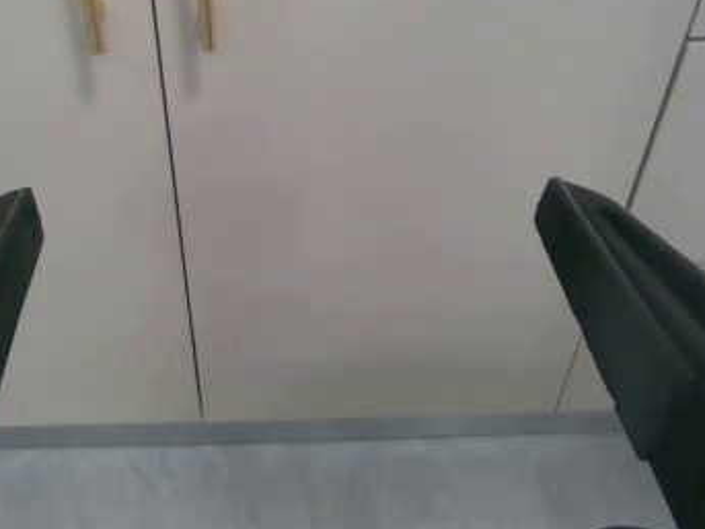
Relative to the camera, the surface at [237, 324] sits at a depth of 66 centimetres.
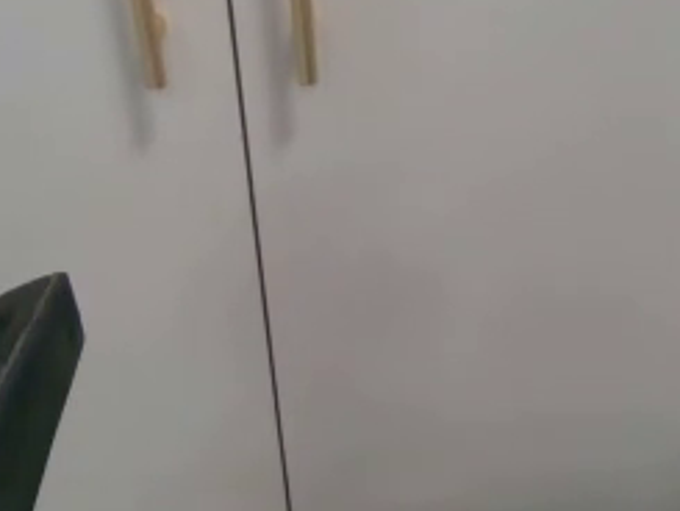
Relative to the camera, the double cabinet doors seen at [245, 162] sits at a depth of 54 centimetres.
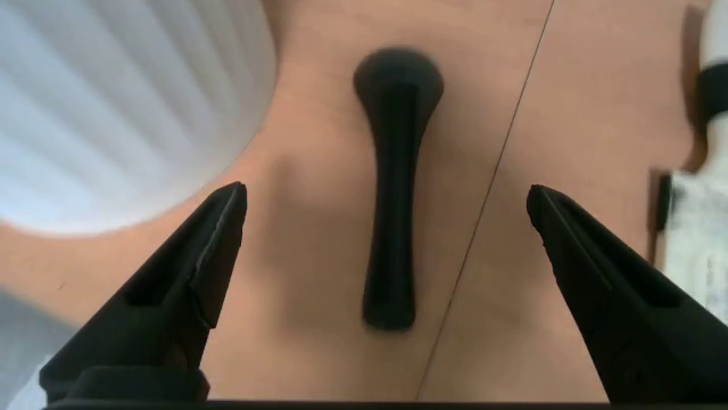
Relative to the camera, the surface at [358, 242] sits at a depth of 18 centimetres.
